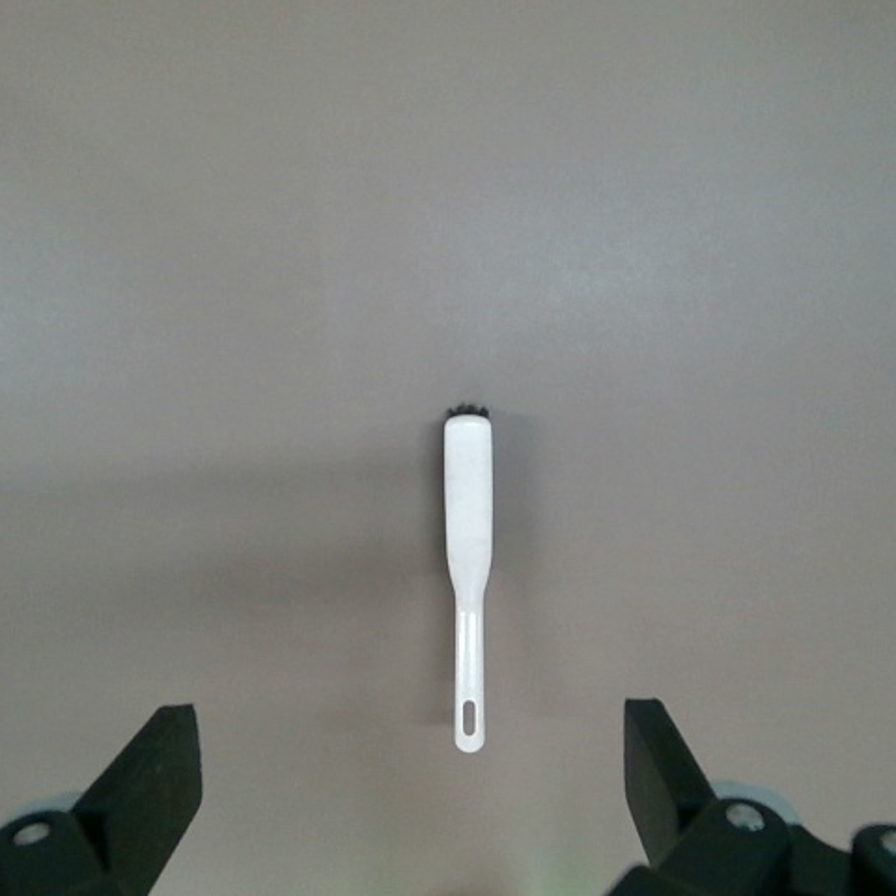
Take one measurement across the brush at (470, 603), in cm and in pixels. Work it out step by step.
Physical size ≈ 27.7 cm
Opposite edges: (467, 413), (474, 751)
Size in the image = √((474 - 467)² + (751 - 413)²) = 338 px
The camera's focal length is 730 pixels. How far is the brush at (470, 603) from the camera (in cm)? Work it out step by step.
Distance = focal length × physical size / size in the image = 730 × 27.7 / 338 = 59.8 cm
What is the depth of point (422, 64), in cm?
59.1
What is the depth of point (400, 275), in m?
0.617
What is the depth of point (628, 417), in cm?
63.1
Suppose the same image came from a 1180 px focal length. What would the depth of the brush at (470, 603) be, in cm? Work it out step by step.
Distance = focal length × physical size / size in the image = 1180 × 27.7 / 338 = 96.7 cm
